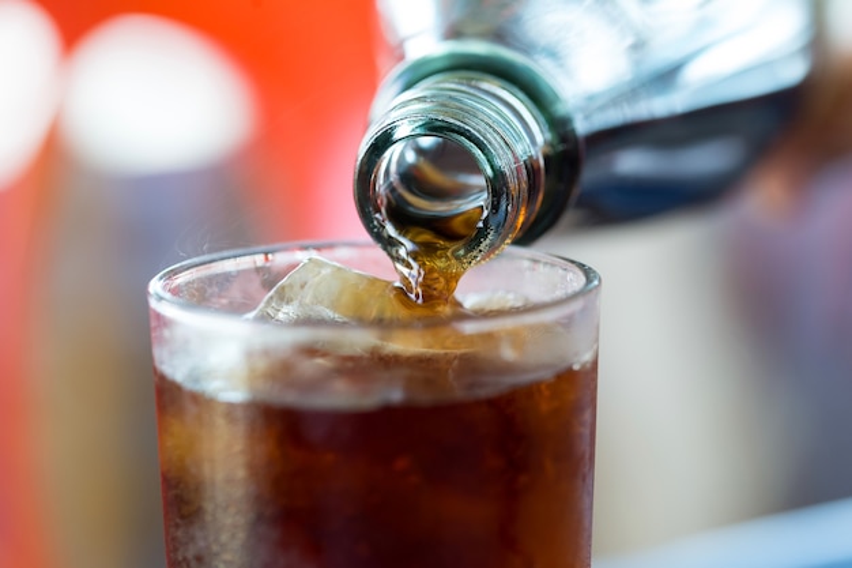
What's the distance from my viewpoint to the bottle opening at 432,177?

26.2 centimeters

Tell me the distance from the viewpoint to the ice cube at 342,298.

22.1 centimeters

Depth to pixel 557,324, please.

20.8 centimeters

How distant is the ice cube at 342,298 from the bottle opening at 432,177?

4.7 centimeters

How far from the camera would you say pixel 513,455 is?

20.6 centimeters

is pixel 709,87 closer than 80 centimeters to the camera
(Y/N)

Y

